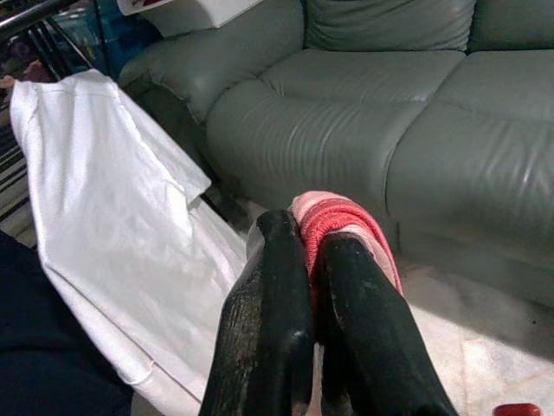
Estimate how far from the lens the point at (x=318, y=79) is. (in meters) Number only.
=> 0.93
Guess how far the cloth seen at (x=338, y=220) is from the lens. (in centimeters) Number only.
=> 8
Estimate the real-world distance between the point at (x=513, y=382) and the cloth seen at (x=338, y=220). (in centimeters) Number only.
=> 88
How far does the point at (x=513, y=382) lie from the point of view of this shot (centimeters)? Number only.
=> 73
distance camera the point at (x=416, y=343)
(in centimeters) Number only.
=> 6
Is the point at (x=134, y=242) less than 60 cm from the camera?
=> yep
